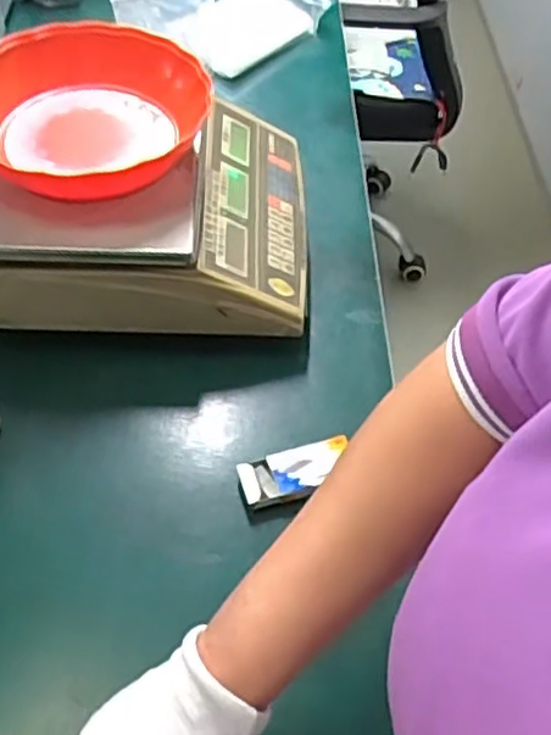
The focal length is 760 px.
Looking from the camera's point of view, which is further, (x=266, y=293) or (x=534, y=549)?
(x=266, y=293)

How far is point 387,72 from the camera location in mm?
1441

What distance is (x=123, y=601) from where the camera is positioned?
0.54 m

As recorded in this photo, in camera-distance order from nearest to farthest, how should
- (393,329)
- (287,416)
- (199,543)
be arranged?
1. (199,543)
2. (287,416)
3. (393,329)

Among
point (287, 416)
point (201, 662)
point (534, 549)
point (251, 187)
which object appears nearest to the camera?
point (534, 549)

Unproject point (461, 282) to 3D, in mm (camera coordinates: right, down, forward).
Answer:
(454, -205, 1876)

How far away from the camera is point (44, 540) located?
569mm

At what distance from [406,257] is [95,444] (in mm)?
1276

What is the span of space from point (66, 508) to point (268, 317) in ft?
0.75

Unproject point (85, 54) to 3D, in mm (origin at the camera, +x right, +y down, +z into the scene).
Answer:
(-171, -280, 698)

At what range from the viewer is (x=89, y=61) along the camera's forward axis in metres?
0.70

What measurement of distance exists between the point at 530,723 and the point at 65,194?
1.685 ft

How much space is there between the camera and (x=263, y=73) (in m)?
0.95

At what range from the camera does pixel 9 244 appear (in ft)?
1.94

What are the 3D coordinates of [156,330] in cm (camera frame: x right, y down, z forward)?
(-10.3, -3.1, 65.8)

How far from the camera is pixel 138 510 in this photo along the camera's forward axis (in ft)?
1.90

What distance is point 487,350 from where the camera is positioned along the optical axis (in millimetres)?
334

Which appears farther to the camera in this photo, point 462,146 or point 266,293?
point 462,146

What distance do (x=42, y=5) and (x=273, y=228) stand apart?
22.97 inches

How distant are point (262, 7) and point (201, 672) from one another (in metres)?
0.91

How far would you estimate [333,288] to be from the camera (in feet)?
2.41

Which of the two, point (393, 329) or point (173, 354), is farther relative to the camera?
point (393, 329)

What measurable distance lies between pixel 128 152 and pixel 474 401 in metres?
0.42
